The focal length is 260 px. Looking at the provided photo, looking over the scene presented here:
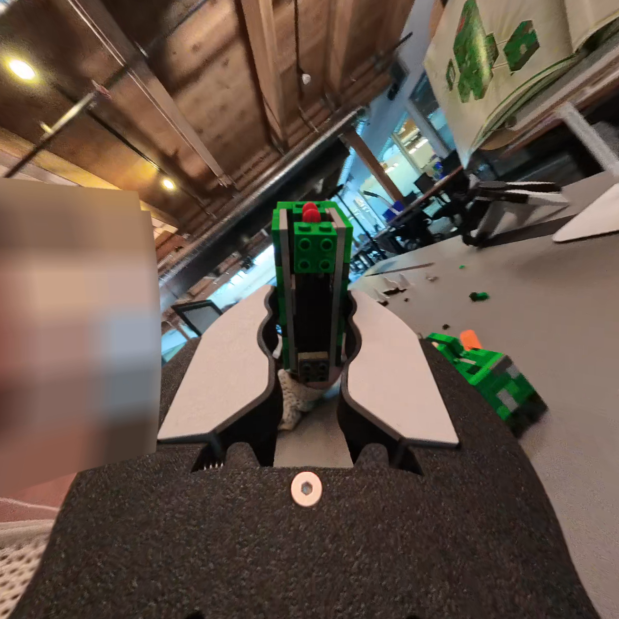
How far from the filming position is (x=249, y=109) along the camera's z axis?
3869mm

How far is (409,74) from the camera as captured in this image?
4.614 m

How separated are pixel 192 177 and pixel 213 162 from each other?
84.2 cm

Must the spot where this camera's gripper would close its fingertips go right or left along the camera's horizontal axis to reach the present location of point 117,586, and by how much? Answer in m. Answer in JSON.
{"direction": "left", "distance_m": 0.029}

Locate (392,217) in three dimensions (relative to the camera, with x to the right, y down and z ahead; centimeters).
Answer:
(130.2, -143.8, 405.6)

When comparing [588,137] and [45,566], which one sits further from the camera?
[588,137]

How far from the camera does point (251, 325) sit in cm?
9.8

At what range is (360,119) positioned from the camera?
4.815 m

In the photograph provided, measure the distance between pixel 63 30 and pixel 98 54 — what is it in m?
0.265

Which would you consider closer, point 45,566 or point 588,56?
point 45,566

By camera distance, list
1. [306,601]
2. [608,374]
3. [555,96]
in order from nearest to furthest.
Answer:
[306,601], [608,374], [555,96]

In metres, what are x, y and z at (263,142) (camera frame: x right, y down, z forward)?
(-0.854, -3.096, 4.828)

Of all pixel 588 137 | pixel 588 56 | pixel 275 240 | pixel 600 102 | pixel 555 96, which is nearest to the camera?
pixel 275 240

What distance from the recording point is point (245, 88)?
3.490 meters

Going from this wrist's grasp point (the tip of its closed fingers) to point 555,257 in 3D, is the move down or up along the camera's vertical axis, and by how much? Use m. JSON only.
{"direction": "up", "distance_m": 0.056}

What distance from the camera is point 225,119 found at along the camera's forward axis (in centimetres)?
371.9

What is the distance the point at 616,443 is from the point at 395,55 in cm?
639.6

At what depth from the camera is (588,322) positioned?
8.46 inches

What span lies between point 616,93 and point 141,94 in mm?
3672

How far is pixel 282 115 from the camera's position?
3.870 metres

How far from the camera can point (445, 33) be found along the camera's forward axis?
0.359m

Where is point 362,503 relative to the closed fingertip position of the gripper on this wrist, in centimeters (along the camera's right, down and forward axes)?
(0.9, 4.5, -9.6)

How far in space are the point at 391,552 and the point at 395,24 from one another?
20.457 feet

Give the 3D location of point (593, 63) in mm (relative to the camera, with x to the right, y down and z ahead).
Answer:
(272, -236, 249)

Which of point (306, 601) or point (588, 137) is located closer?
point (306, 601)

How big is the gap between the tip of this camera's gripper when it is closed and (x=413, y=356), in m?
0.072

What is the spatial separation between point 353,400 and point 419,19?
597.1 centimetres
